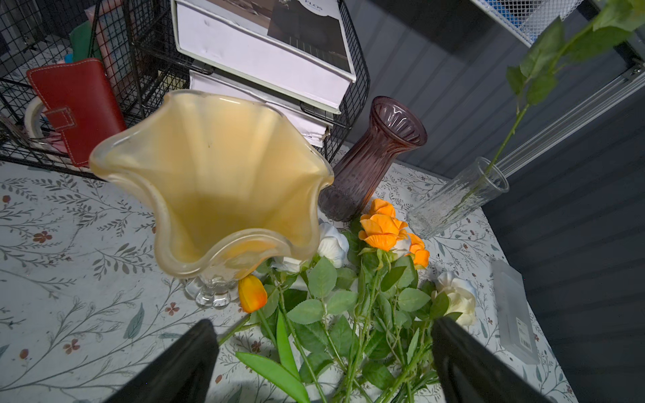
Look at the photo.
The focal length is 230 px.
Prompt: How far off is the yellow vase at 216,161 from the hand's fingertips in inches? Roughly is fine.
Response: 7 inches.

Prompt: What planar nudge makes the fingers point straight at the dark purple vase at 395,135 in inches? Roughly is fine.
Response: Right by 4 inches; up by 1 inch.

Prompt: Sideways move to line up with the red stitched leather wallet, please. (in inches) Roughly is fine.
Response: Left by 11 inches.

Prompt: Is the red stitched leather wallet still farther away than 12 inches along the line the tool tip is pointing? (yes/no)
Response: No.

Prompt: What's the tool-frame vertical offset between the gripper's line and the red stitched leather wallet in inches? Roughly is fine.
Response: Up by 3 inches.

